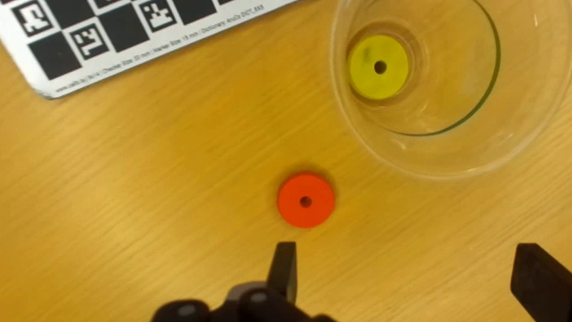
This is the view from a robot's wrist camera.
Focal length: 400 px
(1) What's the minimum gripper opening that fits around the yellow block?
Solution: roughly 3.7 cm
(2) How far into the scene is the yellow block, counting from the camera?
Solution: roughly 24.2 cm
